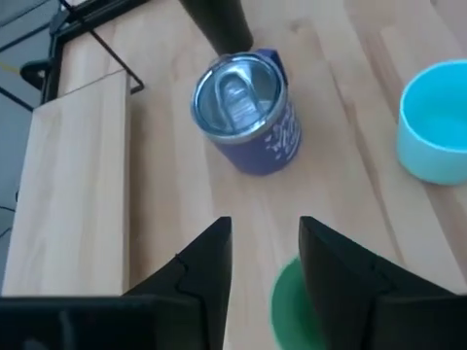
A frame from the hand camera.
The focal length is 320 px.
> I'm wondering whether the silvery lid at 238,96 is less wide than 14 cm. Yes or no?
yes
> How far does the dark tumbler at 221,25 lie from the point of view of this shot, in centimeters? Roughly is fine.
41 cm
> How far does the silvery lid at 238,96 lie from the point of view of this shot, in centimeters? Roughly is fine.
32 cm
